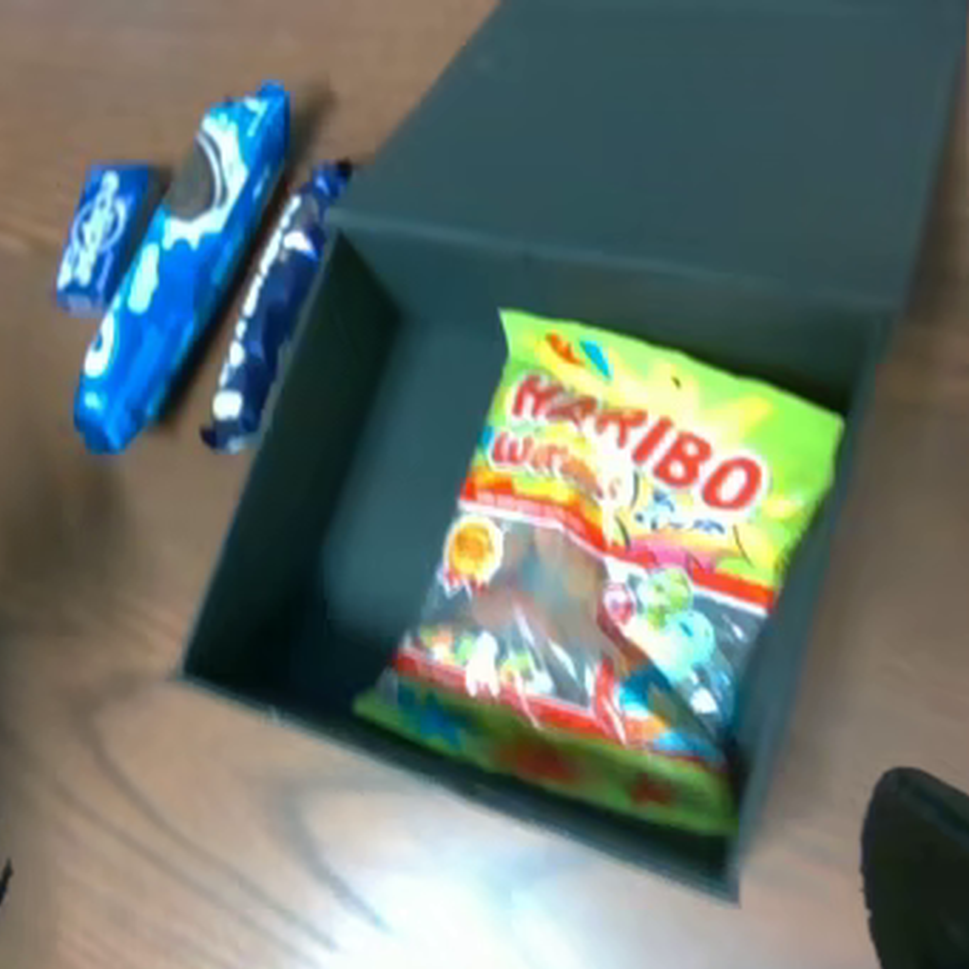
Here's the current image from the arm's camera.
> How far should the jaws open to grab the blue packet near 157,316?
about 42 millimetres
> Determine the length of the blue packet near 157,316.
about 189 millimetres
> hey which is further back, the blue packet near 157,316 or the dark lid near 689,137
the blue packet
